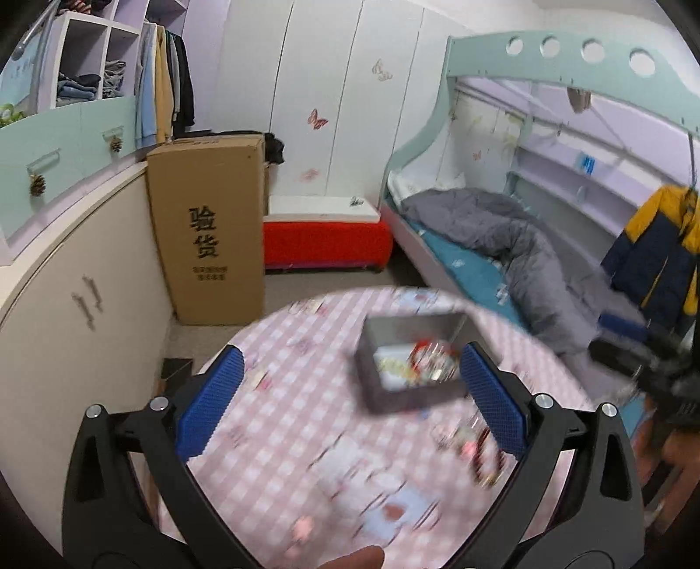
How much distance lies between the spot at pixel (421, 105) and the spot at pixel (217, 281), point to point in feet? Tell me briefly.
Estimated: 5.2 feet.
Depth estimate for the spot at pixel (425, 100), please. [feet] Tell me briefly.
That's 4.8 feet.
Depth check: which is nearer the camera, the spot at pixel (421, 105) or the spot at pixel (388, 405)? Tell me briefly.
The spot at pixel (388, 405) is nearer.
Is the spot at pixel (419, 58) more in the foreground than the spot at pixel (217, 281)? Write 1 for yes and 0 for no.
0
